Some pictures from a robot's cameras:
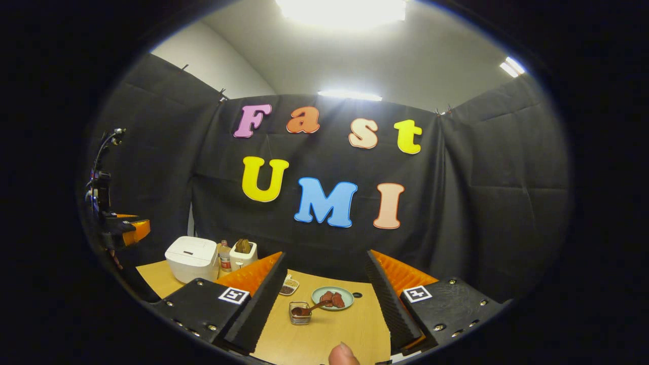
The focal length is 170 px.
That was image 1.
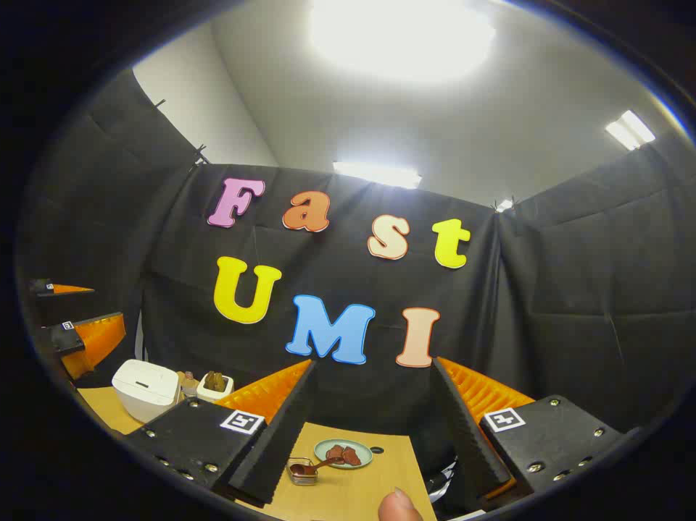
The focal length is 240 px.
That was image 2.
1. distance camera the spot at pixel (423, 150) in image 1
Approximately 0.920 metres.
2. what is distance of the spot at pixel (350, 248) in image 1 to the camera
It's about 0.894 metres away.
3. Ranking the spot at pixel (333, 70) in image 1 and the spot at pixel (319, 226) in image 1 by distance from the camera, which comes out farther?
It would be the spot at pixel (333, 70) in image 1.
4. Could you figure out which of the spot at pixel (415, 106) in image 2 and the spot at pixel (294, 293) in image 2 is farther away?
That would be the spot at pixel (415, 106) in image 2.
